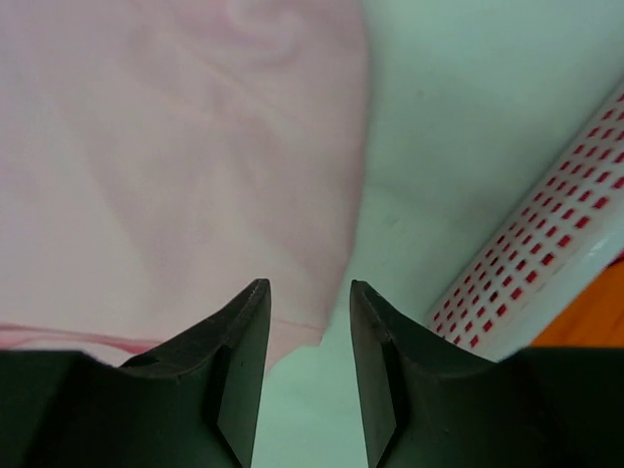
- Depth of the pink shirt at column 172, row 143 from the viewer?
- 0.218m
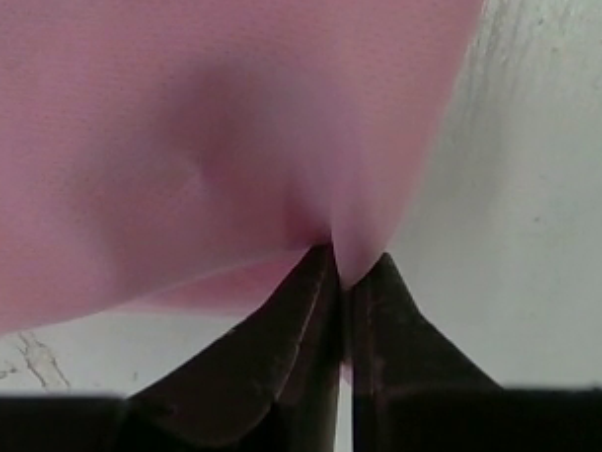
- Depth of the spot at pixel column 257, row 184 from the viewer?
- 0.155m
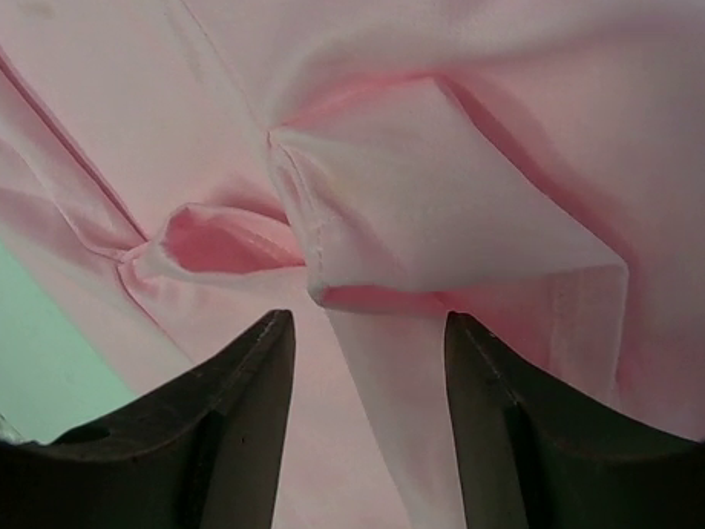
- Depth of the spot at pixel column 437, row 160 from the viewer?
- 0.145m
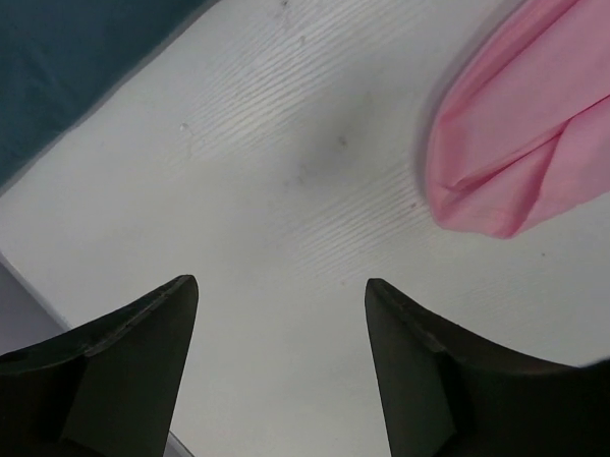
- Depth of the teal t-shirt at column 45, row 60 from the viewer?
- 0.230m
